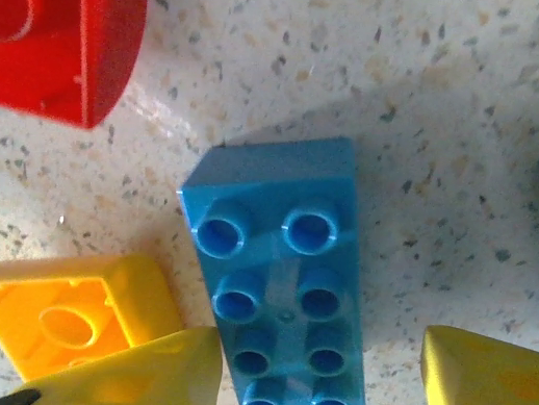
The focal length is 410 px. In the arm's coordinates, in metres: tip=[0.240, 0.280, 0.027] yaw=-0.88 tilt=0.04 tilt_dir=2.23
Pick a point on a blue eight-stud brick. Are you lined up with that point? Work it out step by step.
Blue eight-stud brick: at (277, 279)
Going straight down, the gripper lands at: (320, 346)
Error right in the image ~ -0.008 m
Error up in the image ~ 0.021 m
Image right, in the arm's axes = (cos(yaw), sin(yaw)) = (cos(-0.88), sin(-0.88)) = (0.637, -0.771)
Image up, in the arm's axes = (-sin(yaw), cos(yaw)) = (0.771, 0.637)
Move = error right * image right + error up * image up = -0.008 * (0.637, -0.771) + 0.021 * (0.771, 0.637) = (0.011, 0.020) m
Goal = tip + move = (0.240, 0.280) + (0.011, 0.020) = (0.251, 0.300) m
Distance to move = sqrt(0.011**2 + 0.020**2) = 0.023 m
Lined up (within 0.02 m)? 0.023 >= 0.02, so no
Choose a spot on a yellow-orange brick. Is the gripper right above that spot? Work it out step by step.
Yellow-orange brick: at (74, 321)
Going straight down, the gripper lands at: (320, 346)
Error right in the image ~ -0.055 m
Error up in the image ~ 0.007 m
Image right, in the arm's axes = (cos(yaw), sin(yaw)) = (cos(-0.88), sin(-0.88)) = (0.637, -0.771)
Image up, in the arm's axes = (-sin(yaw), cos(yaw)) = (0.771, 0.637)
Move = error right * image right + error up * image up = -0.055 * (0.637, -0.771) + 0.007 * (0.771, 0.637) = (-0.030, 0.047) m
Goal = tip + move = (0.240, 0.280) + (-0.030, 0.047) = (0.210, 0.327) m
Distance to move = sqrt((-0.030)**2 + 0.047**2) = 0.056 m
Lined up (within 0.02 m)? 0.056 >= 0.02, so no
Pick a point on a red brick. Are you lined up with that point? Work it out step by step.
Red brick: at (53, 24)
Going straight down, the gripper lands at: (320, 346)
Error right in the image ~ -0.038 m
Error up in the image ~ 0.069 m
Image right, in the arm's axes = (cos(yaw), sin(yaw)) = (cos(-0.88), sin(-0.88)) = (0.637, -0.771)
Image up, in the arm's axes = (-sin(yaw), cos(yaw)) = (0.771, 0.637)
Move = error right * image right + error up * image up = -0.038 * (0.637, -0.771) + 0.069 * (0.771, 0.637) = (0.029, 0.073) m
Goal = tip + move = (0.240, 0.280) + (0.029, 0.073) = (0.269, 0.353) m
Distance to move = sqrt(0.029**2 + 0.073**2) = 0.079 m
Lined up (within 0.02 m)? 0.079 >= 0.02, so no
